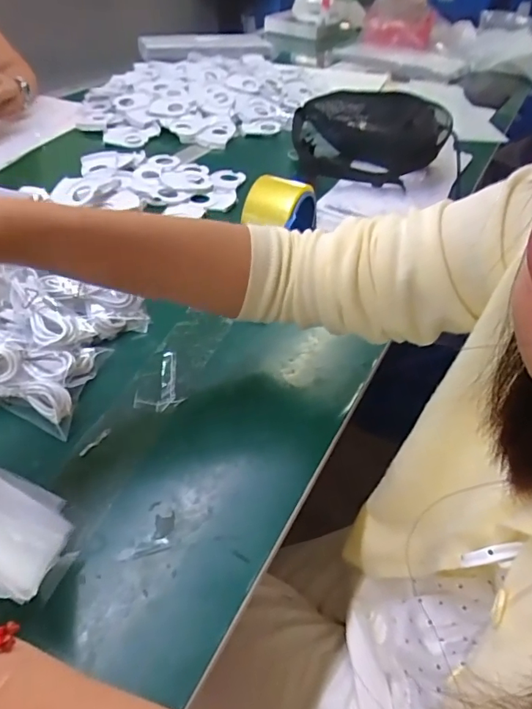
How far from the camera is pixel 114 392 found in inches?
17.32

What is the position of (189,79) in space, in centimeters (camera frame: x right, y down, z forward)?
(-16.2, -58.1, 101.8)

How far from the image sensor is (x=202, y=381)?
0.461 m

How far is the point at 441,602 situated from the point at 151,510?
261 millimetres

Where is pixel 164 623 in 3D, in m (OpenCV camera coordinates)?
(-0.065, 0.174, 0.312)

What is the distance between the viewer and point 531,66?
1.337 metres

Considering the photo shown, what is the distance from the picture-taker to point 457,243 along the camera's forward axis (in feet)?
1.008

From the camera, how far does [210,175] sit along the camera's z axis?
76.8 centimetres

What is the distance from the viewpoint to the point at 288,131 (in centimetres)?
95.5

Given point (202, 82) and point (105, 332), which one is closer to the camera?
point (105, 332)

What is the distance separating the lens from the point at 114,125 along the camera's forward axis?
0.927m

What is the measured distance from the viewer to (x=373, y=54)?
52.65 inches

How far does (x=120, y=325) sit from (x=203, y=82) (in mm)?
749

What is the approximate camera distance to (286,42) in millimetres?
1584

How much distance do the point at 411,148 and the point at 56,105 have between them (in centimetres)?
71.8

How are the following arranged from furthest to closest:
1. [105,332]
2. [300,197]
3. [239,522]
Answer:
[300,197] > [105,332] > [239,522]

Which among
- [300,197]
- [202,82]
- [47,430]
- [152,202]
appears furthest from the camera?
[202,82]

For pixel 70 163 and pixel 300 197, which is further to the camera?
pixel 70 163

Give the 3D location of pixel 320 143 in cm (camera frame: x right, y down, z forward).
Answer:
(10.3, -39.8, 90.9)

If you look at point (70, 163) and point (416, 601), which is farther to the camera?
point (70, 163)

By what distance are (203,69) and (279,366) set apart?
2.805ft

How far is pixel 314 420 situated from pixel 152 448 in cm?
14.5

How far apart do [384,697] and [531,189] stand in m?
0.425
